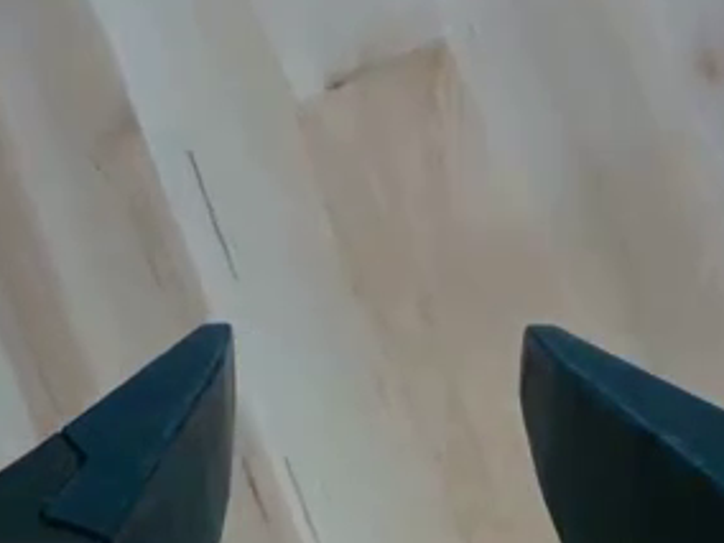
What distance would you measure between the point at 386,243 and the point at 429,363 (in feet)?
0.110

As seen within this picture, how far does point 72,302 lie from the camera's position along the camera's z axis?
25.0 centimetres

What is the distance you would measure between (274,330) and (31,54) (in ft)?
0.370

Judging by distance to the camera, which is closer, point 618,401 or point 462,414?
point 618,401

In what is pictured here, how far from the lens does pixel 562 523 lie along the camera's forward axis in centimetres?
9.7

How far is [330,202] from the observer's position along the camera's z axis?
0.736 ft

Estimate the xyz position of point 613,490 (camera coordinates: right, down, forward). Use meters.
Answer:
(0.024, 0.021, 0.083)

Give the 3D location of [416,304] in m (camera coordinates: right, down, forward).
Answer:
(0.014, 0.008, 0.221)

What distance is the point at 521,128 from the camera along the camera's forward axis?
0.209 m

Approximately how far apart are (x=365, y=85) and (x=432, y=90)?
0.018m

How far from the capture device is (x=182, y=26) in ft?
0.756

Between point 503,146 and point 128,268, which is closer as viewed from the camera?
point 503,146

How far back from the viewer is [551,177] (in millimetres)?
208

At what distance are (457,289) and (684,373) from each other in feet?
0.190

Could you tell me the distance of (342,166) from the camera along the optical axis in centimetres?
22.2

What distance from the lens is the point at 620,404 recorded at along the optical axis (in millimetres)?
82

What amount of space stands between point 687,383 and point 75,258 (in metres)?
0.173

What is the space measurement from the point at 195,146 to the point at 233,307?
4.7cm

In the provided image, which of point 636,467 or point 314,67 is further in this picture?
point 314,67

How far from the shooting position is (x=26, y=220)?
0.824 ft

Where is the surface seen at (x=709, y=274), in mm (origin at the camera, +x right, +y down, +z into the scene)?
(82, 0, 201)

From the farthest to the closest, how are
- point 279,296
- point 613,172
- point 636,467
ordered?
point 279,296 → point 613,172 → point 636,467

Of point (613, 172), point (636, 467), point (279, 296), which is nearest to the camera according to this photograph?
point (636, 467)
